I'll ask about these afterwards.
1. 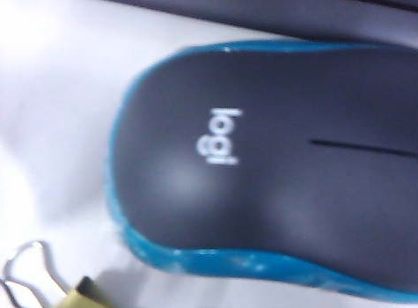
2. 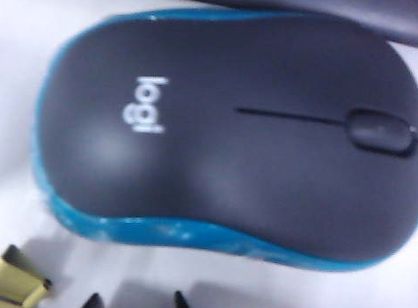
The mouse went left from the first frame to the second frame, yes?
yes
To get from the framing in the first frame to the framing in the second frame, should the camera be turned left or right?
right
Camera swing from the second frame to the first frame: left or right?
left
